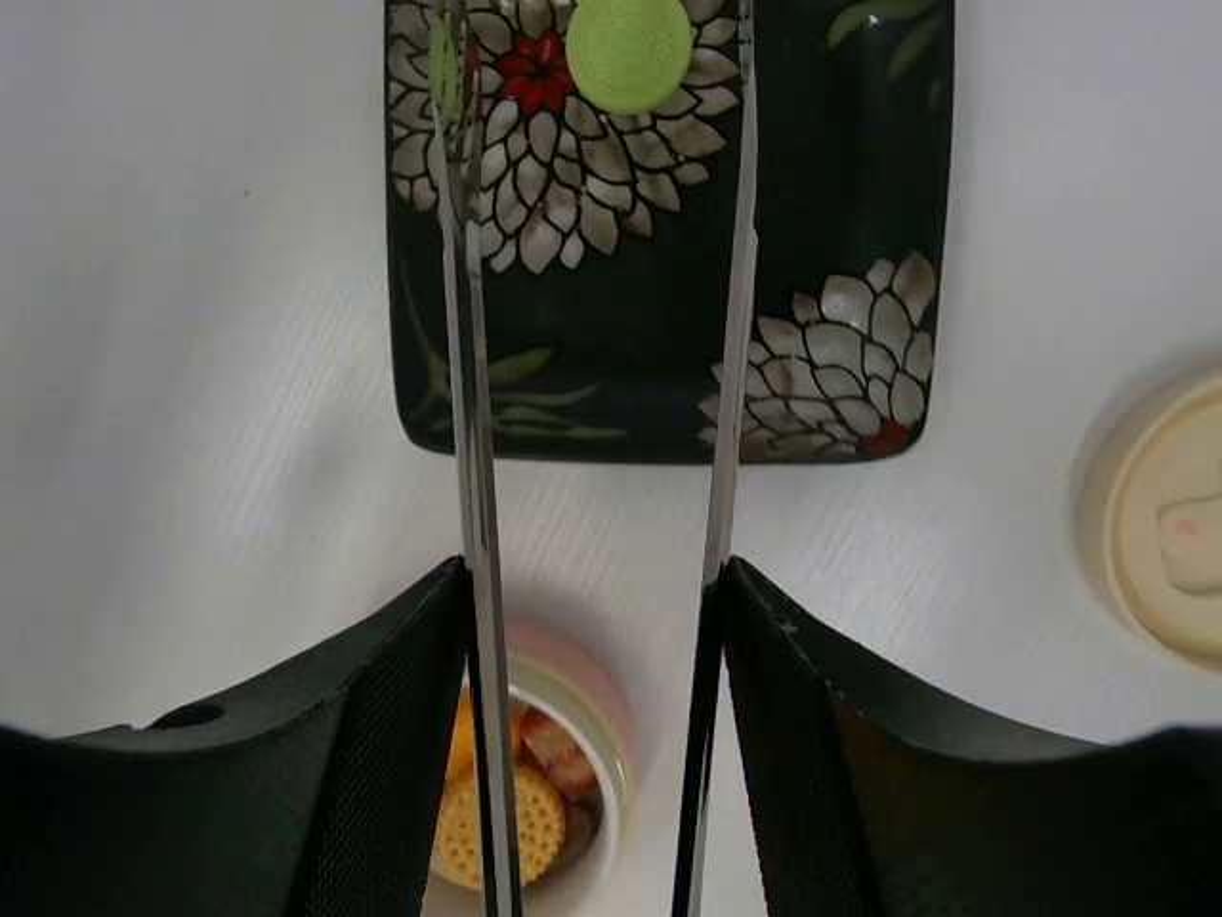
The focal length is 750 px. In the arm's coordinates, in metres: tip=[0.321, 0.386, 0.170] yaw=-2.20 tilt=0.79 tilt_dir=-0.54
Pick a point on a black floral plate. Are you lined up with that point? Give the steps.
Black floral plate: at (650, 287)
Going straight down, the gripper lands at: (631, 484)
Gap right in the image: about 0.007 m
Gap up in the image: about 0.074 m
Image right, in the arm's axes = (cos(yaw), sin(yaw)) = (cos(-2.20), sin(-2.20)) = (-0.589, -0.808)
Image up, in the arm's axes = (-sin(yaw), cos(yaw)) = (0.808, -0.589)
Move = gap right * image right + gap up * image up = 0.007 * (-0.589, -0.808) + 0.074 * (0.808, -0.589) = (0.056, -0.049) m
New position = tip + move = (0.321, 0.386) + (0.056, -0.049) = (0.377, 0.337) m
Distance to move = sqrt(0.056^2 + (-0.049)^2) = 0.074 m
Lined up (within 0.02 m)? 0.074 >= 0.02, so no
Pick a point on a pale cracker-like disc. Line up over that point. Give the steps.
Pale cracker-like disc: at (537, 826)
Going straight down, the gripper lands at: (631, 484)
Gap right in the image: about -0.032 m
Gap up in the image: about -0.123 m
Image right, in the arm's axes = (cos(yaw), sin(yaw)) = (cos(-2.20), sin(-2.20)) = (-0.589, -0.808)
Image up, in the arm's axes = (-sin(yaw), cos(yaw)) = (0.808, -0.589)
Move = gap right * image right + gap up * image up = -0.032 * (-0.589, -0.808) + (-0.123) * (0.808, -0.589) = (-0.081, 0.098) m
New position = tip + move = (0.321, 0.386) + (-0.081, 0.098) = (0.240, 0.484) m
Distance to move = sqrt((-0.081)^2 + 0.098^2) = 0.127 m
Lined up before the move (within 0.02 m)? 0.127 >= 0.02, so no
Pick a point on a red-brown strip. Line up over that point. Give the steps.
Red-brown strip: at (556, 751)
Going straight down, the gripper lands at: (631, 484)
Gap right in the image: about -0.025 m
Gap up in the image: about -0.098 m
Image right, in the arm's axes = (cos(yaw), sin(yaw)) = (cos(-2.20), sin(-2.20)) = (-0.589, -0.808)
Image up, in the arm's axes = (-sin(yaw), cos(yaw)) = (0.808, -0.589)
Move = gap right * image right + gap up * image up = -0.025 * (-0.589, -0.808) + (-0.098) * (0.808, -0.589) = (-0.064, 0.078) m
New position = tip + move = (0.321, 0.386) + (-0.064, 0.078) = (0.257, 0.464) m
Distance to move = sqrt((-0.064)^2 + 0.078^2) = 0.101 m
Lined up before the move (within 0.02 m)? 0.101 >= 0.02, so no
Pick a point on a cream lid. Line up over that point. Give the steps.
Cream lid: at (1165, 545)
Going straight down, the gripper lands at: (631, 484)
Gap right in the image: about 0.201 m
Gap up in the image: about -0.019 m
Image right, in the arm's axes = (cos(yaw), sin(yaw)) = (cos(-2.20), sin(-2.20)) = (-0.589, -0.808)
Image up, in the arm's axes = (-sin(yaw), cos(yaw)) = (0.808, -0.589)
Move = gap right * image right + gap up * image up = 0.201 * (-0.589, -0.808) + (-0.019) * (0.808, -0.589) = (-0.134, -0.151) m
New position = tip + move = (0.321, 0.386) + (-0.134, -0.151) = (0.187, 0.235) m
Distance to move = sqrt((-0.134)^2 + (-0.151)^2) = 0.202 m
Lined up before the move (within 0.02 m)? 0.202 >= 0.02, so no
